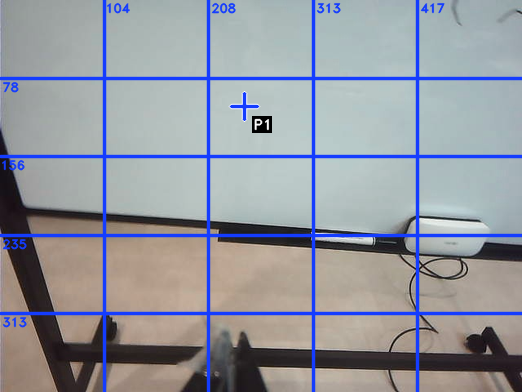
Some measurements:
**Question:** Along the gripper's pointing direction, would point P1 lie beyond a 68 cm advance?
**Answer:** no

